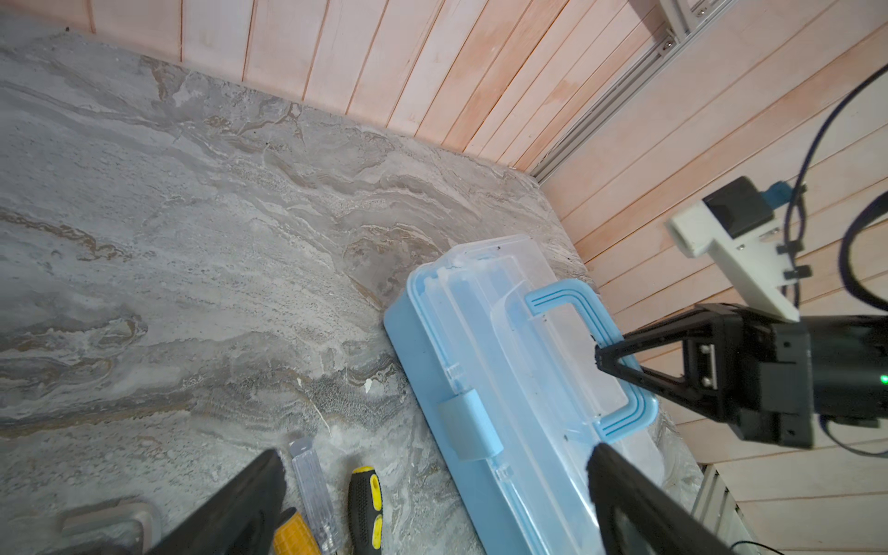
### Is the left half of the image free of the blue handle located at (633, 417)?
Yes

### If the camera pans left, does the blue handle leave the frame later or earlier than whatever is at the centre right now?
Earlier

